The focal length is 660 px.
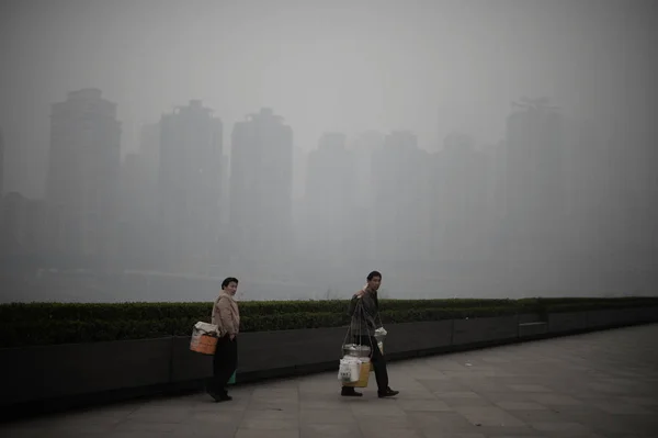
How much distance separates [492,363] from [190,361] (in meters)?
6.79

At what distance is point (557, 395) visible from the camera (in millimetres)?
9664

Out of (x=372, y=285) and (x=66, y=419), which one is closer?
(x=66, y=419)

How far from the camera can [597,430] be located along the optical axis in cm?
741

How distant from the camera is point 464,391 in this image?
9.98 m

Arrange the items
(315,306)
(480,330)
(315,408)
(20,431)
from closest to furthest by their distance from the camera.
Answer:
1. (20,431)
2. (315,408)
3. (315,306)
4. (480,330)

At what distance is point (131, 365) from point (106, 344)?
0.48m

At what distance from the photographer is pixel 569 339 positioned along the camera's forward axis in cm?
1986

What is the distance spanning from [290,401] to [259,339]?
177cm

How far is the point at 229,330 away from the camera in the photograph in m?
9.15

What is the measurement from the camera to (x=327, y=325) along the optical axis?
12.3m

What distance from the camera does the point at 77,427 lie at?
23.5 ft

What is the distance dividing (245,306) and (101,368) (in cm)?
300

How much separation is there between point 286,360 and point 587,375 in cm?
541

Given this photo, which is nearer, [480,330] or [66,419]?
[66,419]

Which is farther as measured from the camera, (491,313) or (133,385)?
(491,313)

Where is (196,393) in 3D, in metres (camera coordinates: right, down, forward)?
(-1.90, 2.51, 9.55)

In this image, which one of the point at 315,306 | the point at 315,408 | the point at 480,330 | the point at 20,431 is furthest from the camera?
the point at 480,330

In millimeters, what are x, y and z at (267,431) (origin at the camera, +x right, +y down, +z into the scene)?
(-662, 2272, 7086)

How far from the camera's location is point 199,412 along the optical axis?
8.12 meters

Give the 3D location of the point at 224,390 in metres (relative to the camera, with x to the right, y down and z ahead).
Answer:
(-1.41, 2.31, 8.96)

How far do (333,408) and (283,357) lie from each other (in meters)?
2.58

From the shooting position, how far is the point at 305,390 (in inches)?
392
